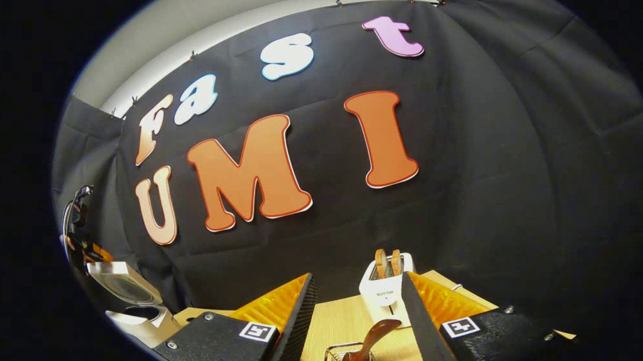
From where this photo was taken, how far away is the black cloth wall at (518, 173) (centimetres)? roughly 42.6 cm
Tell me: pixel (468, 157) or pixel (501, 193), which is nearer the camera? pixel (501, 193)
Depth of pixel (478, 283) from the viewer (centimetres)? roughly 47.7 cm
Roughly how far is pixel (426, 45) from the black cloth wall at (518, 173) in the actual scene (centimetres)? roughly 70.7 cm
Pixel (468, 157) to pixel (501, 193), how far (centimetres)? roughly 18.0 cm
